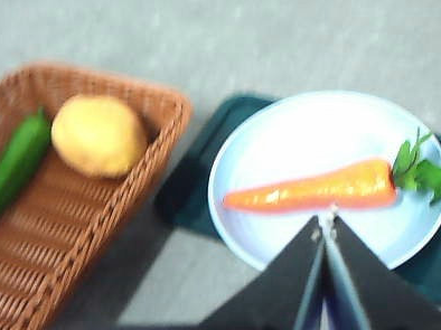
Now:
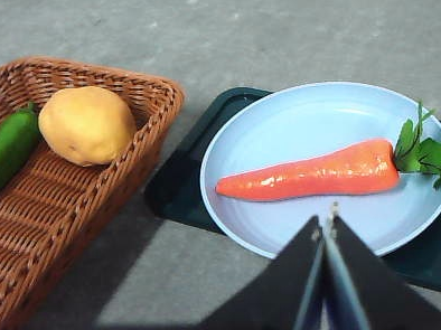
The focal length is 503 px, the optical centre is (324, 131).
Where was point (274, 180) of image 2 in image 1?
[279, 196]
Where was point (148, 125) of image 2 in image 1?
[158, 141]
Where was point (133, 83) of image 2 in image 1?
[142, 93]
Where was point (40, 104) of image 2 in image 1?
[51, 112]
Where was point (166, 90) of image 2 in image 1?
[174, 103]
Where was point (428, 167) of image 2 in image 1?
[423, 186]
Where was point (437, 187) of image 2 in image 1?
[432, 205]
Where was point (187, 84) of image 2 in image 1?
[192, 86]
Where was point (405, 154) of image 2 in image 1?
[403, 173]
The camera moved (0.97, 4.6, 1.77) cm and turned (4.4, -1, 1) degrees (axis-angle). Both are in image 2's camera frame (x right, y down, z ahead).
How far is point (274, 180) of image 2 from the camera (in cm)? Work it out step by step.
Match in image 1: (279, 196)
Lens distortion: small
Corrected for the turn = (279, 196) rotated by (-4.4, 1, -1) degrees = (289, 236)
Parallax in y = 236 - 180 = 56 px
Pixels from centre = 236 - 131 = 105 px
Depth = (focal length · move down - pixels from centre · move ahead) / parallax = (503 · 4.6 - 105 · 1.77) / 56 = (2313.8 - 185.85) / 56 = 2127.95 / 56 = 38.0 cm
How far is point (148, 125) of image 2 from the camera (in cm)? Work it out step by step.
Match in image 1: (158, 141)
Lens distortion: small
Corrected for the turn = (158, 141) rotated by (-4.4, 1, -1) degrees = (167, 182)
Parallax in y = 182 - 125 = 57 px
Pixels from centre = 182 - 131 = 51 px
Depth = (focal length · move down - pixels from centre · move ahead) / parallax = (503 · 4.6 - 51 · 1.77) / 57 = (2313.8 - 90.27) / 57 = 2223.53 / 57 = 39.0 cm
